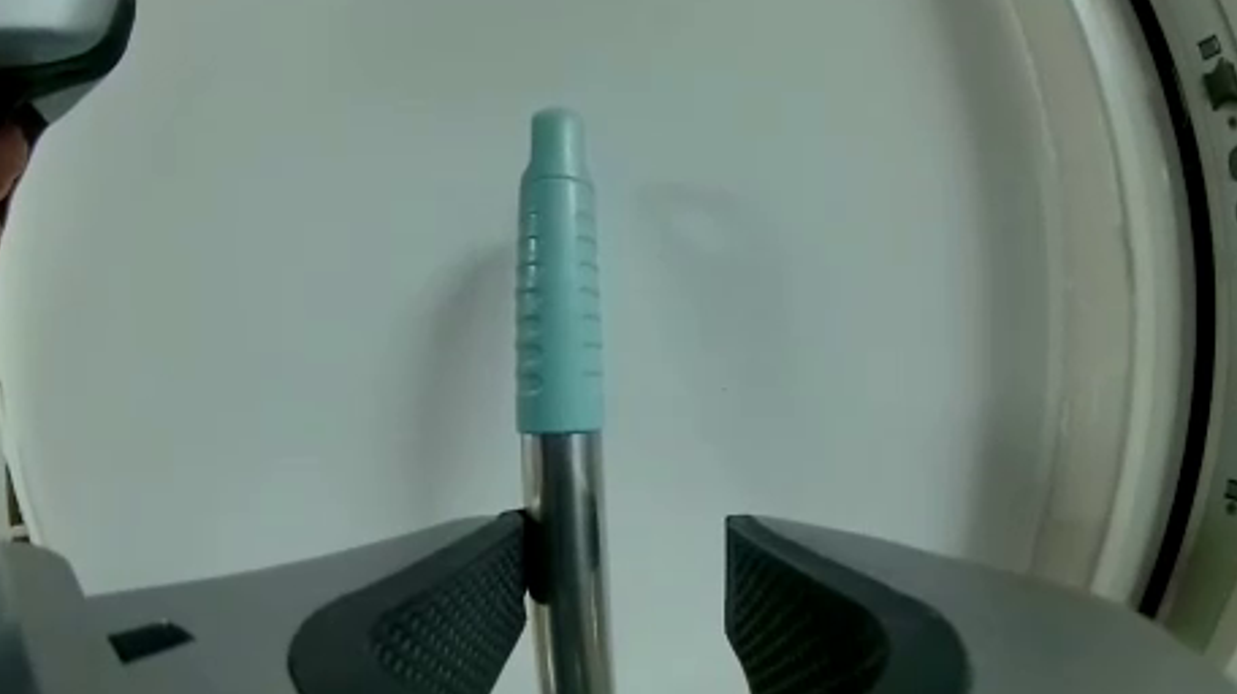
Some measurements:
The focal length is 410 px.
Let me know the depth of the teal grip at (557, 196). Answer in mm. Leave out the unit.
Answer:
104
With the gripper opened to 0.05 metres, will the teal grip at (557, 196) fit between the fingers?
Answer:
Yep
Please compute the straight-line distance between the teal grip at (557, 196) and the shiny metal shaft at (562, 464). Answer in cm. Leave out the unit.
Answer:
6.8
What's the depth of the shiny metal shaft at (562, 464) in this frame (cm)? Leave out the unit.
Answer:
9.5
